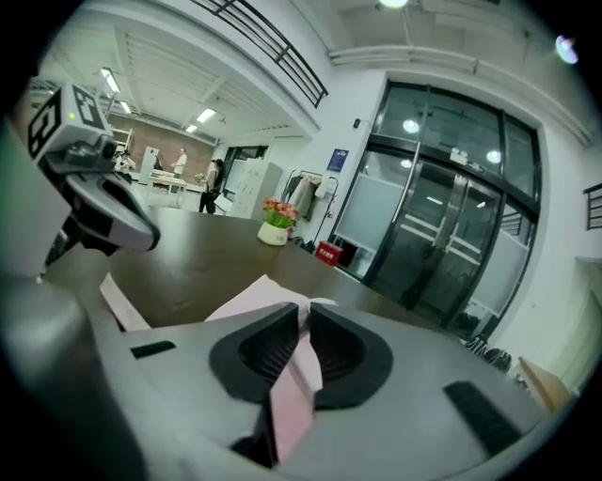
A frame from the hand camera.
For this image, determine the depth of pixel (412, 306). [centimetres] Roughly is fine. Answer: 183 cm
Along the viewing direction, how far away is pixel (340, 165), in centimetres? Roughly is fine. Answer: 231 cm
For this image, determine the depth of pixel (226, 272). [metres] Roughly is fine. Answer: 0.30 m
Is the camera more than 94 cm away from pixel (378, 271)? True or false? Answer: True
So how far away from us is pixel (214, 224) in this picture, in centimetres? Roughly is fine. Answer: 55 cm
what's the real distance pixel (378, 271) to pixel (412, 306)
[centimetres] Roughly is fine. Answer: 84 cm
